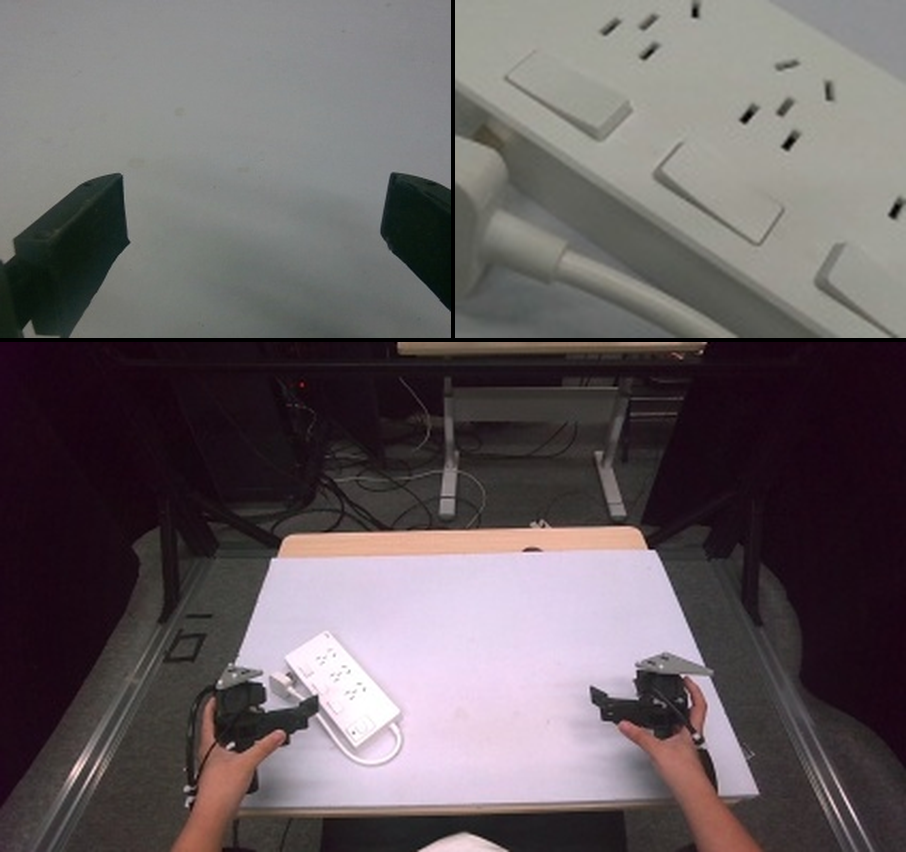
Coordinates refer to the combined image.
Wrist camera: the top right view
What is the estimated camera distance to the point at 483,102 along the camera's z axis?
152mm

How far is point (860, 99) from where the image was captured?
0.178m

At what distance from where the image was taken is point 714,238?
0.467 ft

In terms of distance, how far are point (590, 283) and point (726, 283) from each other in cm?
3.0

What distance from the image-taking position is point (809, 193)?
0.155 meters

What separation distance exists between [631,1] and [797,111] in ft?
0.180

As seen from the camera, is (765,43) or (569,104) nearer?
(569,104)

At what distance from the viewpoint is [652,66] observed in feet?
0.556

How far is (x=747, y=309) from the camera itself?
0.469 ft

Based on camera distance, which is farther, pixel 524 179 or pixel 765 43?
pixel 765 43

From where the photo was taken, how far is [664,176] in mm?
147

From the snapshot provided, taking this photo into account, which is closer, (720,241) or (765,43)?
(720,241)

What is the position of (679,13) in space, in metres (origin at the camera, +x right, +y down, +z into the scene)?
(-0.001, -0.042, 0.183)

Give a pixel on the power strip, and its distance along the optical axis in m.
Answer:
[803,164], 0.160 m

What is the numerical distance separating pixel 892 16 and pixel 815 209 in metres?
0.119

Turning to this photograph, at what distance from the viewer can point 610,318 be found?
0.499 feet

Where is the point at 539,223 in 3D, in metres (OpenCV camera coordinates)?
(-0.036, 0.014, 0.162)

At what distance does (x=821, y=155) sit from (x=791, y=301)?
4.3cm
